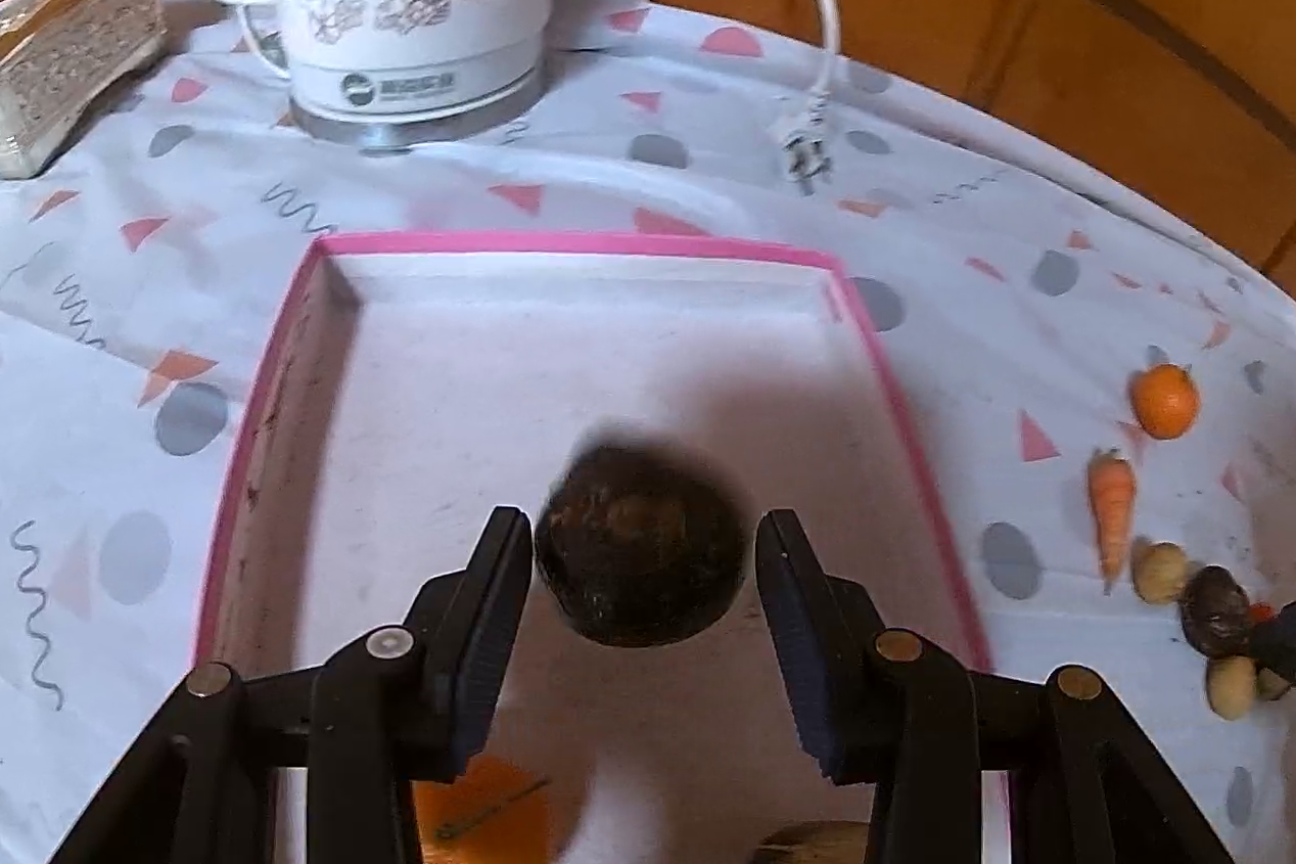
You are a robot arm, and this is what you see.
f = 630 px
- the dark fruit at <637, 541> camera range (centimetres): 10.9
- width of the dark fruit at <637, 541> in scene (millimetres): 40
